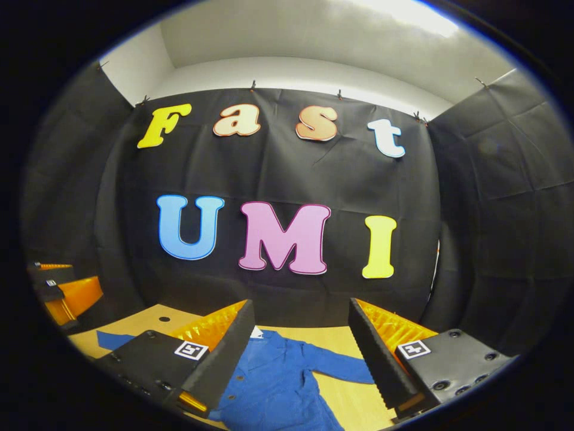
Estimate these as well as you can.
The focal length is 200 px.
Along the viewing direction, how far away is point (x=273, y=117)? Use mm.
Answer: About 888 mm.
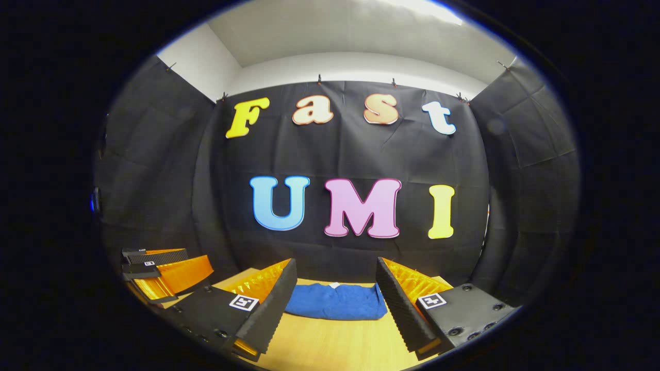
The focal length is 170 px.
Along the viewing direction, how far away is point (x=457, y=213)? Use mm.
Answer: About 690 mm.
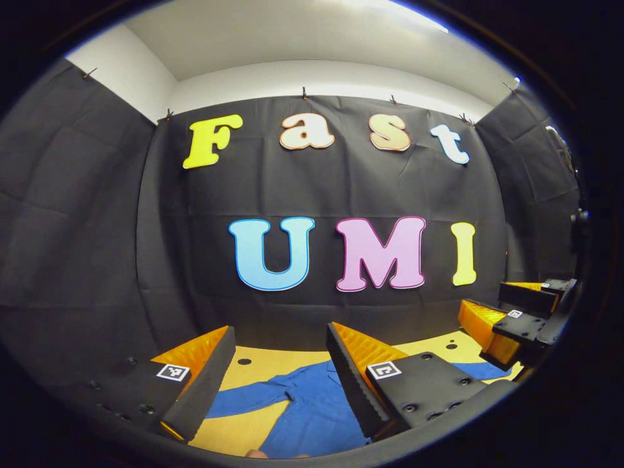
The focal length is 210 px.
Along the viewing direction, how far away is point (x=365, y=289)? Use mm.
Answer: About 793 mm.
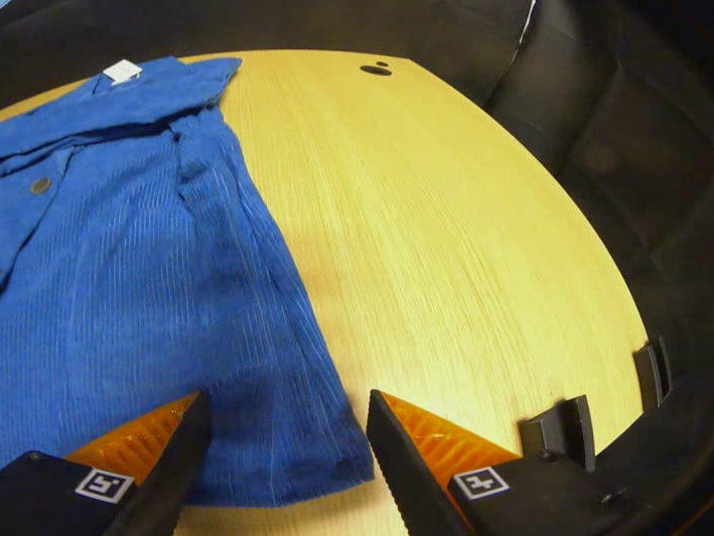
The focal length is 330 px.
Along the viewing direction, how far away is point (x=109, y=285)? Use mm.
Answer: About 144 mm.
